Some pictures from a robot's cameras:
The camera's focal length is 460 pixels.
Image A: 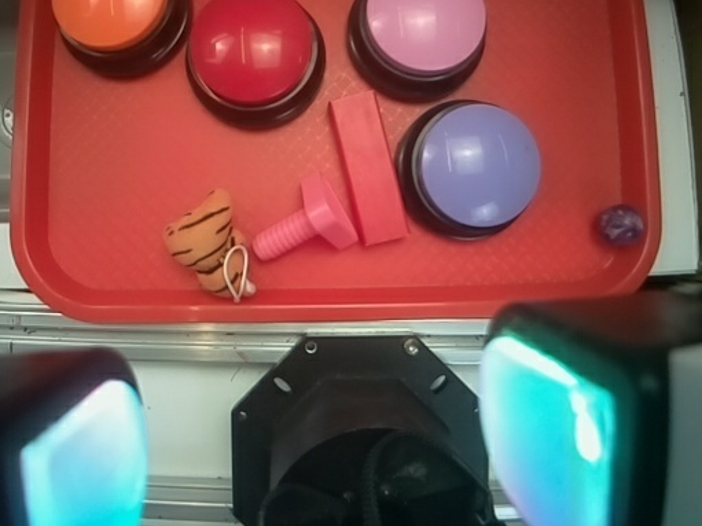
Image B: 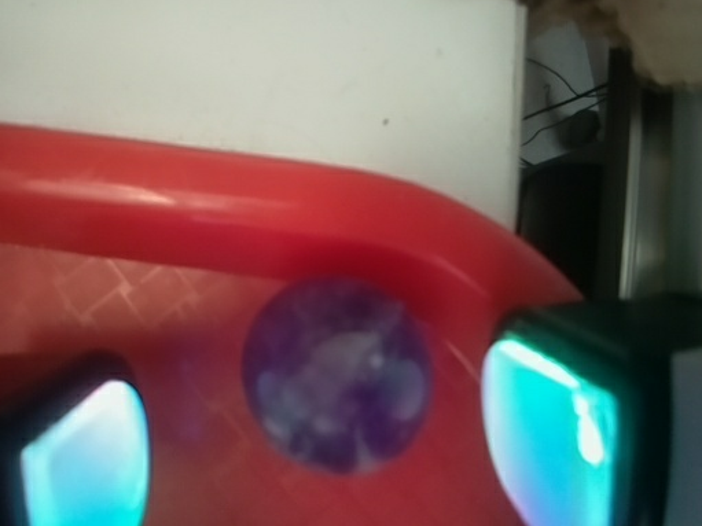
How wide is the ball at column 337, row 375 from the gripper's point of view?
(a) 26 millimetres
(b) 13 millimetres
a

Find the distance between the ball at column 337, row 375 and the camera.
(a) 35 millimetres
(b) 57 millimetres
b

